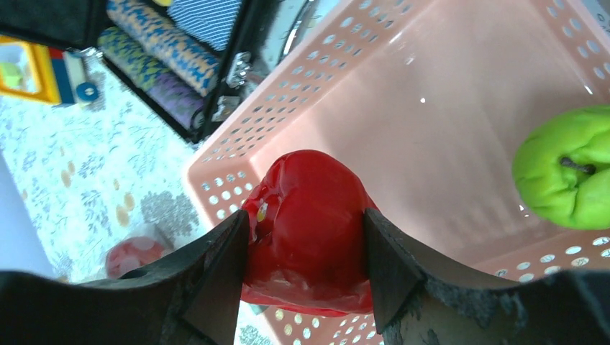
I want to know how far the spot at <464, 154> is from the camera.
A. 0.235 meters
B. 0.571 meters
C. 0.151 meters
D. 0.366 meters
A
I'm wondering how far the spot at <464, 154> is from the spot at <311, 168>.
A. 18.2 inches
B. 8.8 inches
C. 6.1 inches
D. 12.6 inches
C
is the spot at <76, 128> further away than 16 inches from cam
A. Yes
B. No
A
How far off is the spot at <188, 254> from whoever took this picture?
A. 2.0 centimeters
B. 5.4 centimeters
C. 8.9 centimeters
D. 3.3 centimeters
C
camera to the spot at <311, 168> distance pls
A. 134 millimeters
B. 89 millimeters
A
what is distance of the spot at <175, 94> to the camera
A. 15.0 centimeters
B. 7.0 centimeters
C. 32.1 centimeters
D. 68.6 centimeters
C
